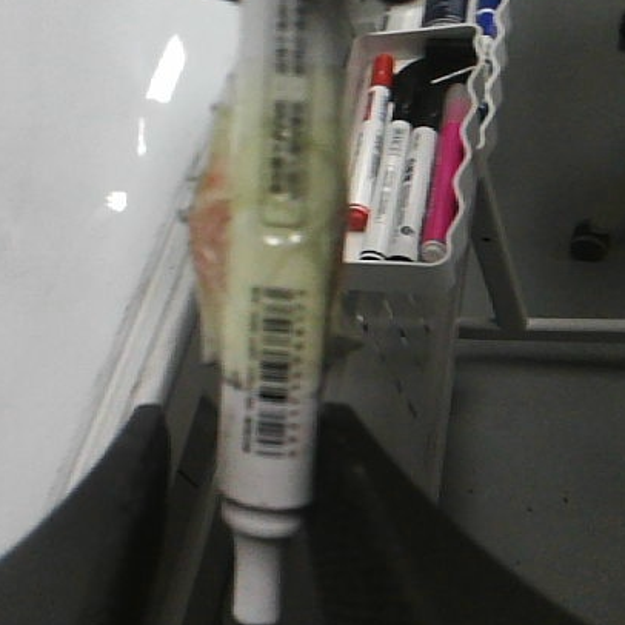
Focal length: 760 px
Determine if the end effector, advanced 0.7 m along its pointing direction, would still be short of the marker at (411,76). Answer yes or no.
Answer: no
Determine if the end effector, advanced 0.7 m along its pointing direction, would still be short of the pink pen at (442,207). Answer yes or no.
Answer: no
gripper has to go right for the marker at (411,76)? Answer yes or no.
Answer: yes
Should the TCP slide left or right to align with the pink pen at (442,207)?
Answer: right
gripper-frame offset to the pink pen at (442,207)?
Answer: right by 0.116 m / down by 0.055 m / forward by 0.298 m
